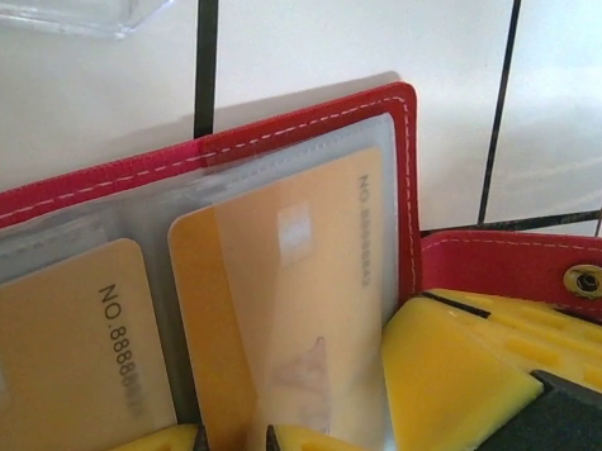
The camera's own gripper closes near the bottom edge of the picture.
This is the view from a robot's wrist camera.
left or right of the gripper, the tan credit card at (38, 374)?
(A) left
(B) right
(A)
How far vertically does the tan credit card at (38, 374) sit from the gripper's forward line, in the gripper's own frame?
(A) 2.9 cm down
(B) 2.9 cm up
(B)
